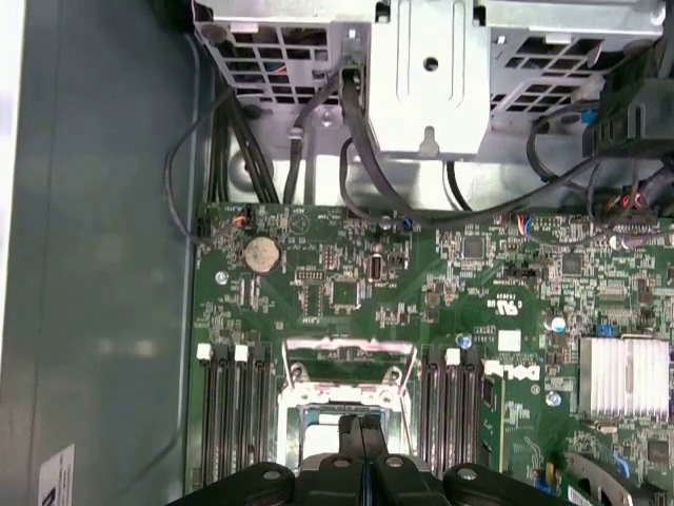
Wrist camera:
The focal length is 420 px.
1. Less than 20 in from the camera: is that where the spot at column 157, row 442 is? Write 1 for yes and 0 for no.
1
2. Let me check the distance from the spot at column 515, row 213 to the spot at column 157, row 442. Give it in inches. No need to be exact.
9 in.
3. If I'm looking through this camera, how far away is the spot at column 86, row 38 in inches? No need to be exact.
6 in.
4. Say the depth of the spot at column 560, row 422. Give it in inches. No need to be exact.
9 in.
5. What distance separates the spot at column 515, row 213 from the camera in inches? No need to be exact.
10 in.
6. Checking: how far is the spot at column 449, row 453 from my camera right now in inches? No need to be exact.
9 in.
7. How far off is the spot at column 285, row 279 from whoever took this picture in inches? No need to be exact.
10 in.
